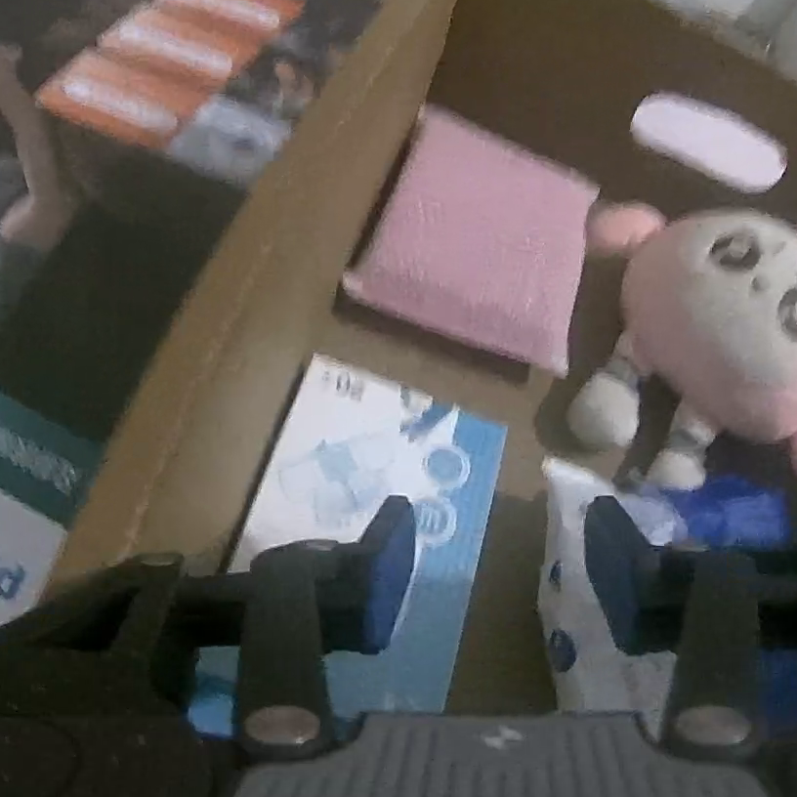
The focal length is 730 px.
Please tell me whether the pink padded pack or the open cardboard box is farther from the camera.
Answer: pink padded pack
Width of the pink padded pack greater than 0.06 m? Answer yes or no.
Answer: Yes.
